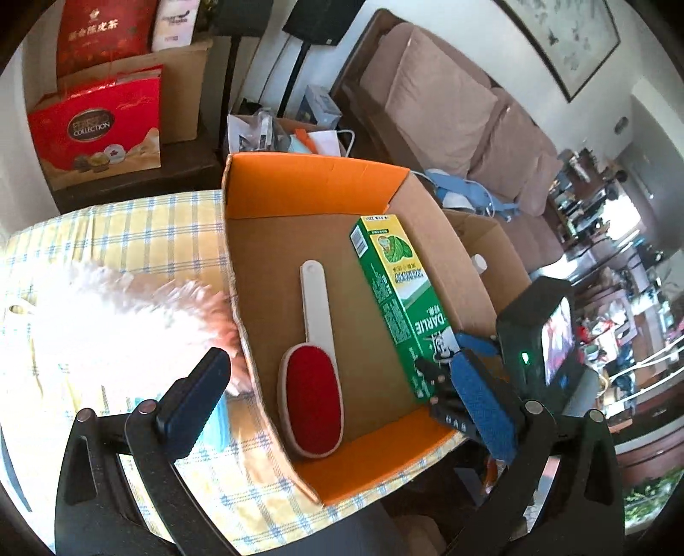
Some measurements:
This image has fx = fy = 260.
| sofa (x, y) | 453,111 |
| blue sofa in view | No. |
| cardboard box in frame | Yes. |
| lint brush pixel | 314,377 |
